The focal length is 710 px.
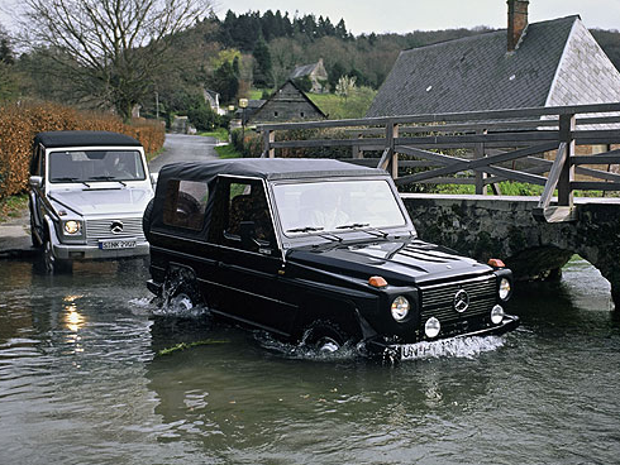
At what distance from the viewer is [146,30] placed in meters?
40.5

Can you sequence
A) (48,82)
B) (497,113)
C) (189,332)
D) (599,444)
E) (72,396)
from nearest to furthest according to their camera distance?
(599,444)
(72,396)
(189,332)
(497,113)
(48,82)

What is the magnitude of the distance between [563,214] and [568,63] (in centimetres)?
2724

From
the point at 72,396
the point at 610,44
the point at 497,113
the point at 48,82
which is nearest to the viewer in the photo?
the point at 72,396

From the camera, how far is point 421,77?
41972 millimetres

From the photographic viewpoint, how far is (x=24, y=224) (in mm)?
16079

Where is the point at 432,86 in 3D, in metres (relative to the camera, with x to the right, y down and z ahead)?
(6.99, -8.37, 40.49)

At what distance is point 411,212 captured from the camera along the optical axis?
1154cm

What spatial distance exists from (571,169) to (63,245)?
7.33 metres

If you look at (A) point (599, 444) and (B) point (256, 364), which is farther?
(B) point (256, 364)

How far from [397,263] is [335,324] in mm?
768

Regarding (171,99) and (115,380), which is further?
(171,99)

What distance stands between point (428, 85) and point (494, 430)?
37.6 metres

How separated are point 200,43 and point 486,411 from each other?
3878cm

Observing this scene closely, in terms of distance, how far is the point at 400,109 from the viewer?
41637 mm

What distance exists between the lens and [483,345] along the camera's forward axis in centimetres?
660

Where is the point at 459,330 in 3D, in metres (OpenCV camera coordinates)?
(1.31, 0.86, 6.23)

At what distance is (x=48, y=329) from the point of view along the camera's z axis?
8.05 metres

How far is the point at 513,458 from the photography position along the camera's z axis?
467 cm

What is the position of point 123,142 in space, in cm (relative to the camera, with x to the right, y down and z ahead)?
(-329, -159, 1239)

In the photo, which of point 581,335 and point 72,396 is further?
point 581,335

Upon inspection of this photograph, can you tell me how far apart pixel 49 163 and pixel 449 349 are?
8.18 metres

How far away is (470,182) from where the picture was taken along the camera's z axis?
12.2 metres
